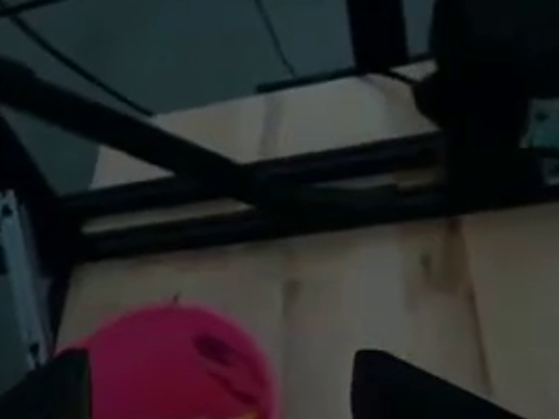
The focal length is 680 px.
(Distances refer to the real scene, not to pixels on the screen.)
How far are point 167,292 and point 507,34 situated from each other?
0.318m

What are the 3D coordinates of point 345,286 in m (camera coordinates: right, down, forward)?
(0.049, 0.061, 0.540)

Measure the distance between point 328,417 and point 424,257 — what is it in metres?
0.148

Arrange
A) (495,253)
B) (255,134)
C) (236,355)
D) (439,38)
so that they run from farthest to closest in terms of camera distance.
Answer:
(255,134) > (495,253) > (439,38) > (236,355)

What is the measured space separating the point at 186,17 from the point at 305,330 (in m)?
2.118

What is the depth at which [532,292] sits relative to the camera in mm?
504

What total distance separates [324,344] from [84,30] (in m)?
2.364

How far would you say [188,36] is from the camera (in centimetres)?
237.6

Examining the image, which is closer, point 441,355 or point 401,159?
point 441,355

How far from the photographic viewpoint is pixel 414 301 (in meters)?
0.519

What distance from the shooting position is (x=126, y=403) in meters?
0.441

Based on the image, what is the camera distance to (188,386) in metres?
0.456

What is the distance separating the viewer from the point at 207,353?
1.421 ft

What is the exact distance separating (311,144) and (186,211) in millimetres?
130

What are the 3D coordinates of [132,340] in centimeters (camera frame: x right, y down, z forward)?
(-9.5, 8.5, 42.6)

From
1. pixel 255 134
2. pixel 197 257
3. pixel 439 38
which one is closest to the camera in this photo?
pixel 439 38

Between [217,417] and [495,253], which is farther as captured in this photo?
[495,253]

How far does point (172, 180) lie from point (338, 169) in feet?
0.496

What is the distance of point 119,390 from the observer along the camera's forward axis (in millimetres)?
435

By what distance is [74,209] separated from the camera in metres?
0.609

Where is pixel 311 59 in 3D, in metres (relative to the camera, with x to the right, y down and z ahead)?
(0.086, -0.449, 2.127)

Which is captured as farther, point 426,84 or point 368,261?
point 368,261

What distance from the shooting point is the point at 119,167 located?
67.5 cm
